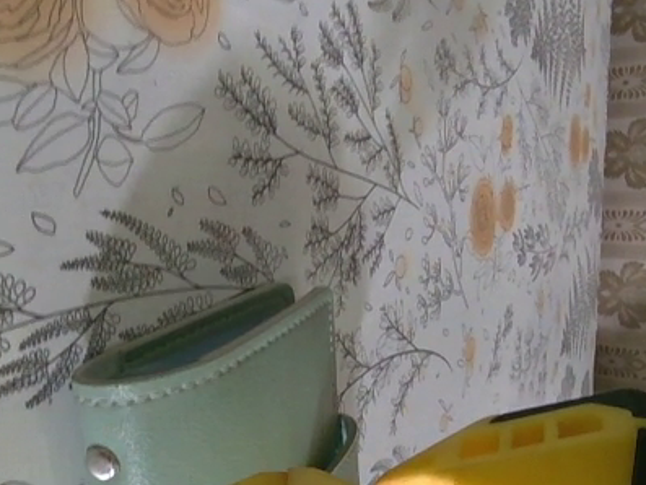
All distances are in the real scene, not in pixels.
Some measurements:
<question>How far is the spot at pixel (313, 49) from the spot at pixel (262, 414)?</question>
<answer>around 10.6 centimeters</answer>
<question>From where this photo was taken, how far away is the spot at pixel (428, 480)?</question>
<answer>around 15.1 centimeters</answer>
<question>Give an estimate of the distance between the spot at pixel (111, 476) and the spot at pixel (257, 18).</question>
<answer>around 11.4 centimeters</answer>
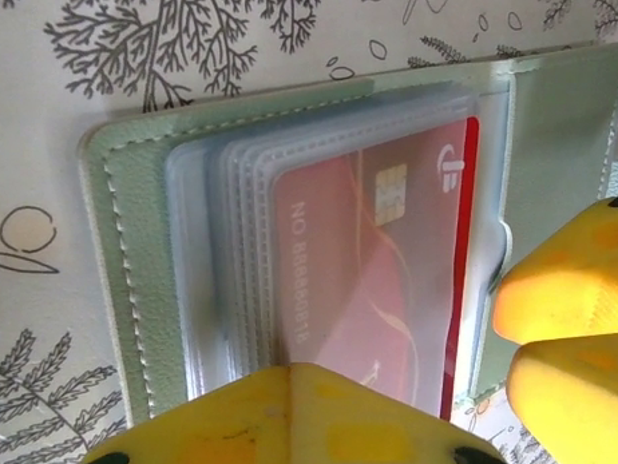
<question>How far is the spot at pixel (8, 171) from the spot at pixel (129, 272)?</question>
<answer>around 2.2 centimeters</answer>
<question>From where this photo was taken, how far away is the spot at pixel (491, 199)?</question>
<answer>around 13.5 centimeters</answer>
<question>Give an estimate of the distance between the spot at pixel (31, 92) and the spot at pixel (526, 194).</question>
<answer>around 12.4 centimeters</answer>
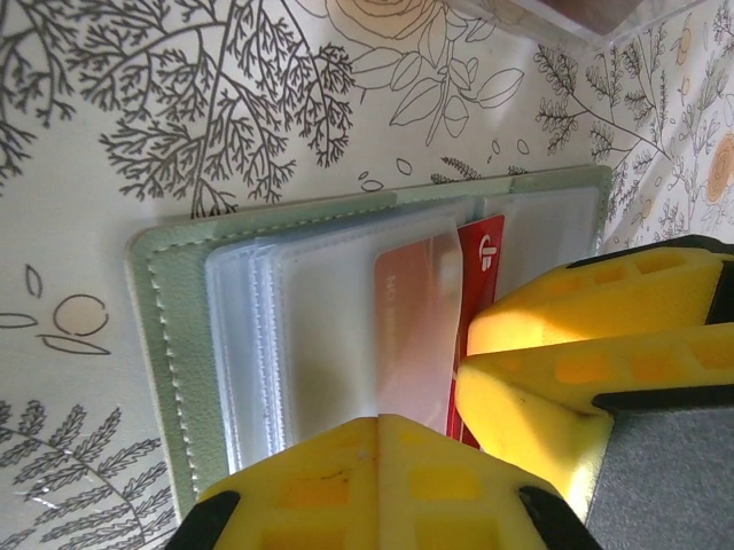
<question>How far is the spot at pixel (396, 86) from the spot at pixel (540, 240)?</question>
<answer>around 7.9 centimeters</answer>
<question>From where this photo was taken, how far away is the spot at pixel (540, 240)?</question>
<answer>around 15.0 centimeters</answer>
<question>Give an estimate of the distance between the spot at pixel (396, 382) and the spot at pixel (387, 53).</question>
<answer>around 7.7 centimeters</answer>
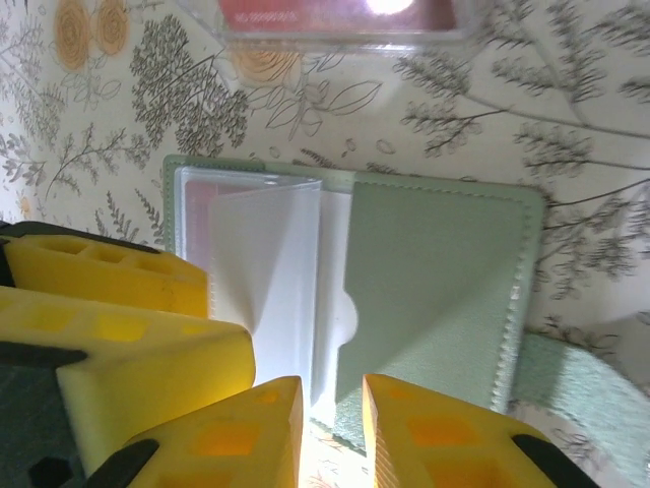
<question>How far is the spot at pixel (491, 388) from the spot at pixel (452, 416)?</question>
<answer>around 5.6 centimeters</answer>
<question>From where this photo was taken, how far away is the spot at pixel (619, 63)?</question>
<answer>around 9.5 centimeters</answer>
<question>Give an estimate of the distance between the spot at pixel (556, 86) and the spot at pixel (619, 63).</question>
<answer>around 1.4 centimeters</answer>
